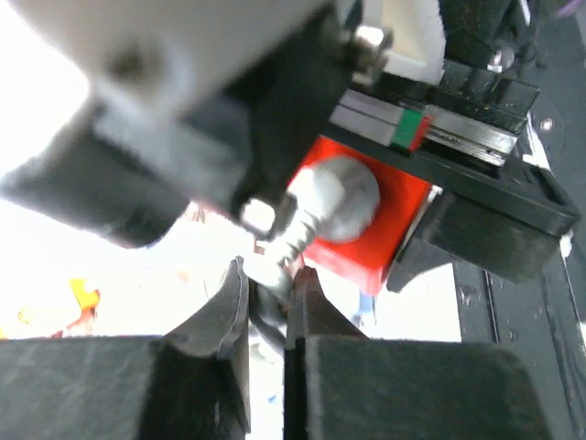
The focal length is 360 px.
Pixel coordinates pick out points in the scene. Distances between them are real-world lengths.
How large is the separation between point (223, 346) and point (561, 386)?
0.189 ft

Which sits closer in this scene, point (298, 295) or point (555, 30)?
point (298, 295)

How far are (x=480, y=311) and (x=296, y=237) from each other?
27.8 cm

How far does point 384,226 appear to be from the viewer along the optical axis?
13.8cm

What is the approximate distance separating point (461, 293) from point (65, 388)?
0.364 meters

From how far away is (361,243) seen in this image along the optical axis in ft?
0.458

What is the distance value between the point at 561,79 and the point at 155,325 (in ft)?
1.756

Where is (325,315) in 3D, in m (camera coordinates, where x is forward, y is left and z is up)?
(0.087, -0.007, -0.022)

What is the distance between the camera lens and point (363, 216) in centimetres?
13.4

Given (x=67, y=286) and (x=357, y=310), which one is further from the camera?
(x=67, y=286)

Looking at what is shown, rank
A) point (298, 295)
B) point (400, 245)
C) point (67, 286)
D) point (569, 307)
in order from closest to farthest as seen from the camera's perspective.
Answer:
point (298, 295), point (400, 245), point (569, 307), point (67, 286)

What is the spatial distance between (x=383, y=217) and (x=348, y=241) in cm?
1.6

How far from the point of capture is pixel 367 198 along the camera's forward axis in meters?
0.134

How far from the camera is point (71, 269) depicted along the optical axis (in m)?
0.535

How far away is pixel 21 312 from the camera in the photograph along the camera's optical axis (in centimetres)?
40.9

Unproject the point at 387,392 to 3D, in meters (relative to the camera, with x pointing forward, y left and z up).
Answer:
(0.031, -0.008, -0.015)

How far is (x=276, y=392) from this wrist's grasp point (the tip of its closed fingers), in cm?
26.2

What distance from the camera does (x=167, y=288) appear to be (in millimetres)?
458

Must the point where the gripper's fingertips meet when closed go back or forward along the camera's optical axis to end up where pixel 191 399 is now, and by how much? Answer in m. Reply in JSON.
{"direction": "back", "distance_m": 0.094}

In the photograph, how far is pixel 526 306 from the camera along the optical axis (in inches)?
12.31

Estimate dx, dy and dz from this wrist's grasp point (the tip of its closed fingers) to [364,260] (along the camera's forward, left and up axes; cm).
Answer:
(-1.1, -3.3, 0.5)

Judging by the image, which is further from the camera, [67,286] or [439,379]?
[67,286]

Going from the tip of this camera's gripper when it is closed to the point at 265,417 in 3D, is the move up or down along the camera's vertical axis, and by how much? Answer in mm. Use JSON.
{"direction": "down", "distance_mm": 175}

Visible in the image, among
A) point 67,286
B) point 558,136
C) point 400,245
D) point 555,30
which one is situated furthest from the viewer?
point 67,286

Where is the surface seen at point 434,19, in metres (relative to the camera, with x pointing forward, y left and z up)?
(0.083, -0.032, 0.048)

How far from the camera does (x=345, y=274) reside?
0.145m

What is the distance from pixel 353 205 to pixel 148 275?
0.414 meters
